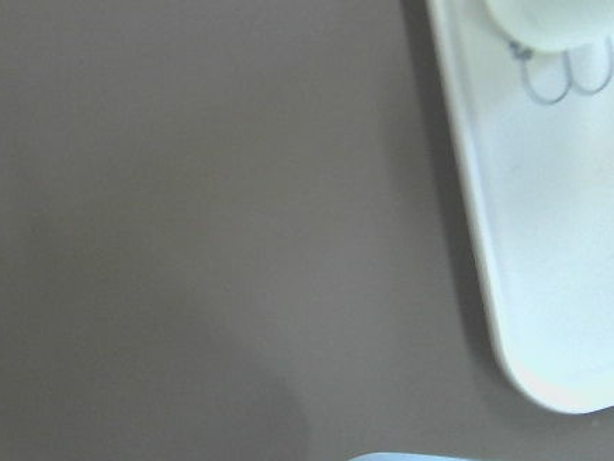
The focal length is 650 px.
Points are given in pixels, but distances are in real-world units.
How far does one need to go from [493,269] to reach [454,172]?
42 millimetres

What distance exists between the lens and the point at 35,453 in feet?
0.75

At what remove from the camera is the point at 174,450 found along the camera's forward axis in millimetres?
239

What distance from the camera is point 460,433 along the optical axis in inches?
10.41

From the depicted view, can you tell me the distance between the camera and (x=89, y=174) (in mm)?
238

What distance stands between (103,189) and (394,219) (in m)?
0.11

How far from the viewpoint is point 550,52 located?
0.929 ft

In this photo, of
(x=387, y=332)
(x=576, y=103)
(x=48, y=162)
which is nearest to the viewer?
(x=48, y=162)

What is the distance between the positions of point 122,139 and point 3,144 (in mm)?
43

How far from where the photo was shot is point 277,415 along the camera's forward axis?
0.25m

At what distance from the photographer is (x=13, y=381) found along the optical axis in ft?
0.75

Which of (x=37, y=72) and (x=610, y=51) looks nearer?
(x=37, y=72)

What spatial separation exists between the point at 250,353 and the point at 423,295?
2.87 inches

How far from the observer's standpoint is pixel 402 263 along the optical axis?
26.3 centimetres

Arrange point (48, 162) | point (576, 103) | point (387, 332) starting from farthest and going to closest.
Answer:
point (576, 103) → point (387, 332) → point (48, 162)

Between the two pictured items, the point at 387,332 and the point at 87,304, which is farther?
the point at 387,332

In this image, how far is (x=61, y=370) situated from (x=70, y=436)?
0.080 feet

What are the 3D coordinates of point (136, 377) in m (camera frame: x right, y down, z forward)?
(-0.063, 0.055, 0.237)

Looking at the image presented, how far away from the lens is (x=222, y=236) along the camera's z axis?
24.8cm

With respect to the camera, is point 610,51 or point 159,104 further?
point 610,51

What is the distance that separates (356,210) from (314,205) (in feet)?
0.06

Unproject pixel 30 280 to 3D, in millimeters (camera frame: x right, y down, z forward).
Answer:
(-101, 18, 231)

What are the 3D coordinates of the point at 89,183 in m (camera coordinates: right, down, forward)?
(-0.081, -0.018, 0.237)
